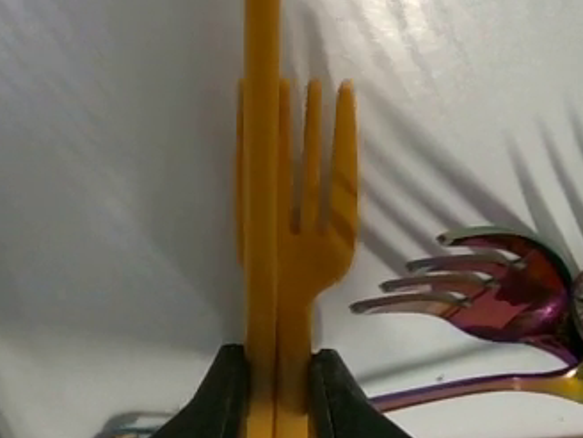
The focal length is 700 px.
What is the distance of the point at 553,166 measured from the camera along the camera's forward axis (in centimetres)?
12.9

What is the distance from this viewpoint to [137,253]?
0.13 m

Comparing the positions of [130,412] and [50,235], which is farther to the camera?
[130,412]

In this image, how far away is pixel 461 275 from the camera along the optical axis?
5.63 inches

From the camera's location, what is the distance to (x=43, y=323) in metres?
0.14

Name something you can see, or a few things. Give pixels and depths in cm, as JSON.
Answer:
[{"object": "thin orange plastic fork", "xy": [320, 196], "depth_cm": 12.5}]

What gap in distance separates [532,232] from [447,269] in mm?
18

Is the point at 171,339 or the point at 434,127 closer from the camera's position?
the point at 434,127

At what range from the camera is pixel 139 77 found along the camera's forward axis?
0.11 m

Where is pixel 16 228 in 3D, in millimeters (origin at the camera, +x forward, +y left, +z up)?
(125, 49, -2)

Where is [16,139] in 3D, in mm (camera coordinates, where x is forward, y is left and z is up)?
(114, 45, 13)

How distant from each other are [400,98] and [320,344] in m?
0.06

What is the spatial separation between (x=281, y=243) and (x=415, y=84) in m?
0.04

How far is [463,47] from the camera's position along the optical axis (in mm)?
113

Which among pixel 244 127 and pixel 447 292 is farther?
pixel 447 292

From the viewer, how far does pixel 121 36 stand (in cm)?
10.6

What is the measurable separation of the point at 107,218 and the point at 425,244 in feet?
0.20

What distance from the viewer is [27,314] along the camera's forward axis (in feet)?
0.45
